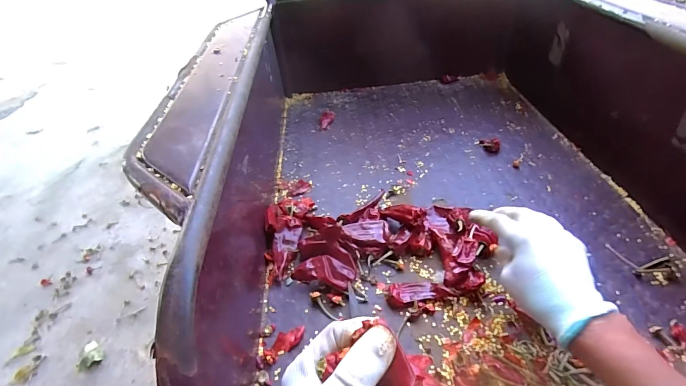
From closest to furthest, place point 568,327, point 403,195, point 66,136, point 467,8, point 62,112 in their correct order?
point 568,327
point 403,195
point 467,8
point 66,136
point 62,112

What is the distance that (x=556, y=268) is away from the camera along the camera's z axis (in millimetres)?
325

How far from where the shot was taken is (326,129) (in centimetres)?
76.0

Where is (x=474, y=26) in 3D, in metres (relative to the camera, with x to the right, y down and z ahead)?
(0.302, -0.383, 0.836)

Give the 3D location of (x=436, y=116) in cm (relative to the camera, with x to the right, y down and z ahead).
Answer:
(19.9, -16.3, 77.5)

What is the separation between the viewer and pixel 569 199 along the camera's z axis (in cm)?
54.7

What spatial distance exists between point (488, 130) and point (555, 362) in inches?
17.90

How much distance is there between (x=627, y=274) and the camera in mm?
445

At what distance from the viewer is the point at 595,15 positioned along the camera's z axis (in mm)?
533

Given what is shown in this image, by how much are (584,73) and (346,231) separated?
18.33 inches

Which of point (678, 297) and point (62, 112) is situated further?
point (62, 112)

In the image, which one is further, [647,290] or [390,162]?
[390,162]

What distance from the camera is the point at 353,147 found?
705mm

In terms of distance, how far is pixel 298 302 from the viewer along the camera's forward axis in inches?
17.91

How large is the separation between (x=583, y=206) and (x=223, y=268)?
1.705ft

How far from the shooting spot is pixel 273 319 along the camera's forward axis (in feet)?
1.442

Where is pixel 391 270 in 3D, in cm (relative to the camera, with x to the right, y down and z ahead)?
(6.3, 10.1, 47.8)

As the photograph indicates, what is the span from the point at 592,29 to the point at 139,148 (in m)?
0.632

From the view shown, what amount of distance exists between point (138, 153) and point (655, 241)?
0.617 m

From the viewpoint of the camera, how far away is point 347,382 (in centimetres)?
21.4

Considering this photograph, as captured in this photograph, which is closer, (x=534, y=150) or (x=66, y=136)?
(x=534, y=150)

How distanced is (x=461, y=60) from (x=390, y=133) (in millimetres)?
314

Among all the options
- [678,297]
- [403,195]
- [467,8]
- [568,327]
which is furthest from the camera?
[467,8]
